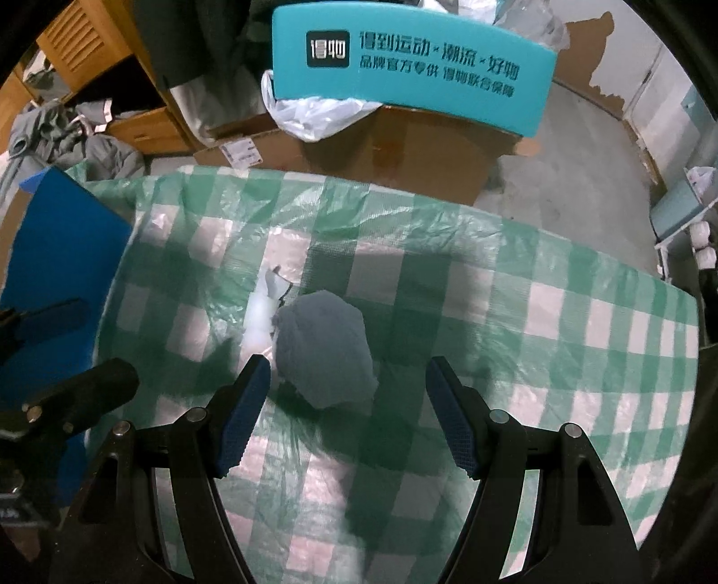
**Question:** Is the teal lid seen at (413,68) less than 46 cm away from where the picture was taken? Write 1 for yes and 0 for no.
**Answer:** 1

